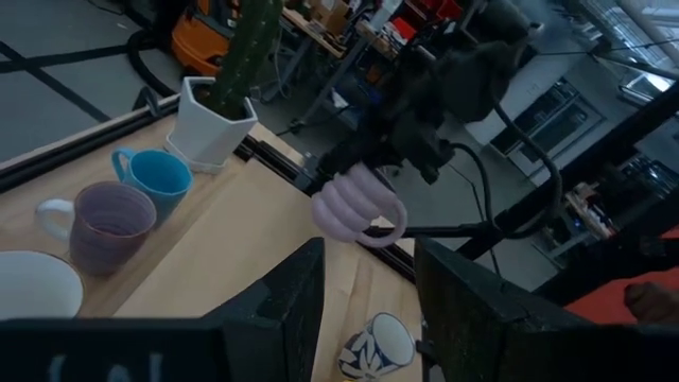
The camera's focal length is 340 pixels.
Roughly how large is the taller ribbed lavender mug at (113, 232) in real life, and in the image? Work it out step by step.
Actual size ≈ 9.3 cm
Edges: (79, 193), (133, 255)
Apparent size = √((133 - 79)² + (255 - 193)²) = 82 px
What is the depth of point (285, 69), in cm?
319.1
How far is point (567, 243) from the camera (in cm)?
439.7
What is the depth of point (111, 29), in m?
2.389
